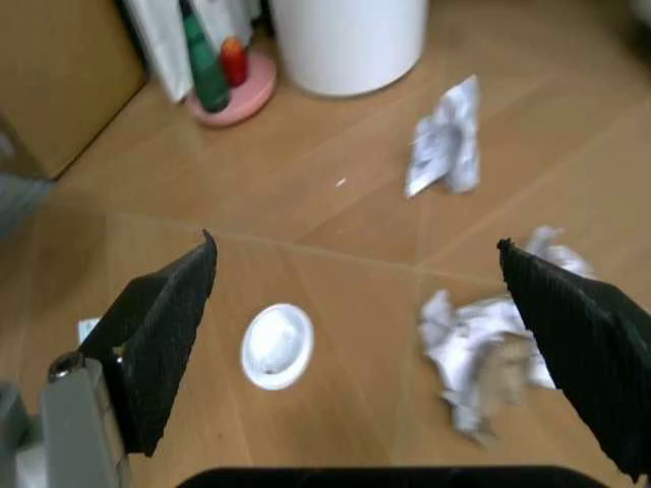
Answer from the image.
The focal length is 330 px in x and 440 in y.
Prompt: How distant is the white disc near x=276, y=346 from point x=341, y=324? In millimeters, please. Number only.
Response: 89

Prompt: I'm wondering how far point x=544, y=61 is from point x=442, y=350. In millimeters, please. Number only.
Response: 564

Prompt: Depth reading at point x=524, y=448? In millimeters, please. Number only.
Response: 337

Prompt: What is the true 3D distance from point x=524, y=448 to point x=336, y=135? In millimeters, please. Number only.
Response: 486

